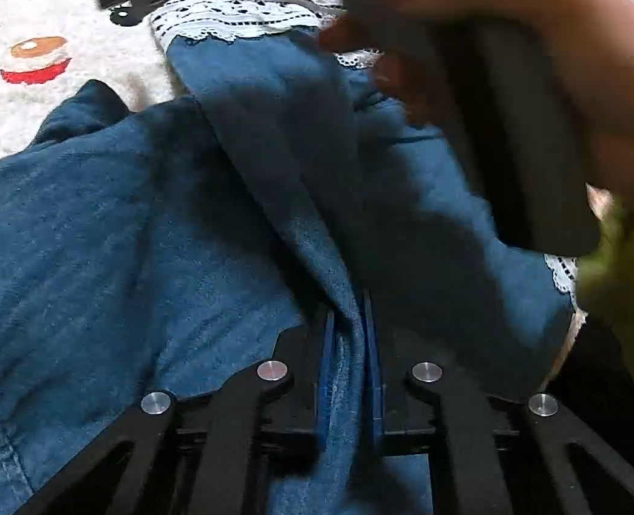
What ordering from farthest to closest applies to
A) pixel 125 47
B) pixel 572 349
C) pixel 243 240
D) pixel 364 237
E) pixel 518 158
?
pixel 572 349
pixel 125 47
pixel 364 237
pixel 243 240
pixel 518 158

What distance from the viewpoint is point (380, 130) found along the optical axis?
0.195 metres

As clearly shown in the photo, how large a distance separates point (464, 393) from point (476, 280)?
0.112m

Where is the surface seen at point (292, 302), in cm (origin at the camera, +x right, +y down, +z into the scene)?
(-0.8, 1.5, 12.4)

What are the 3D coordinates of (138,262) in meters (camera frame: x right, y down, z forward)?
(-0.056, 0.003, 0.107)

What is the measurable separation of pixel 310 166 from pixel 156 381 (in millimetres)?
100

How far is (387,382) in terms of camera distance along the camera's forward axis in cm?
8.0

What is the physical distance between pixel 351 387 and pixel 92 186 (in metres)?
0.105

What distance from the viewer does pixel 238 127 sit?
142mm

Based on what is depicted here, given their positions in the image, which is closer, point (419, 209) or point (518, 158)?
point (518, 158)

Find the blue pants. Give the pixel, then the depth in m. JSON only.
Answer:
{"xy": [105, 248], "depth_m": 0.101}

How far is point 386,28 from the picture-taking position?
97 millimetres

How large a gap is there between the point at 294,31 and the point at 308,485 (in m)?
0.235

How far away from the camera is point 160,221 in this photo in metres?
0.117

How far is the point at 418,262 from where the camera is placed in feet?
0.524

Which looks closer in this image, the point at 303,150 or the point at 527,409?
the point at 527,409

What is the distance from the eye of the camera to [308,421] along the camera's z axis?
7.2cm

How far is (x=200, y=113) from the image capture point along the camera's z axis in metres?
0.141
